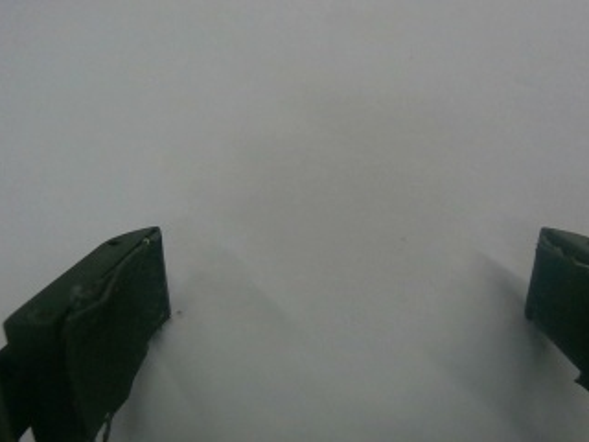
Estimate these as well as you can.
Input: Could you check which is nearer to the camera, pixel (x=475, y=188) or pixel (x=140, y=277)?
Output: pixel (x=140, y=277)
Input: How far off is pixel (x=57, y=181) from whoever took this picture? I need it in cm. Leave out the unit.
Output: 12.0
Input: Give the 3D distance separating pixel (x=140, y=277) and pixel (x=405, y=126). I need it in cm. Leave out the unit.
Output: 9.1
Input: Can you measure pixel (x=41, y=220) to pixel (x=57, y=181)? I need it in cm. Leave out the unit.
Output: 1.3
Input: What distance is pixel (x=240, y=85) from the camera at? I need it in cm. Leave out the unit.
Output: 13.6
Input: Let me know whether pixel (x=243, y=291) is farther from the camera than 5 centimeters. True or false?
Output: true
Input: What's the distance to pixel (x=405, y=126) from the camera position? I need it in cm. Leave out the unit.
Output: 12.6
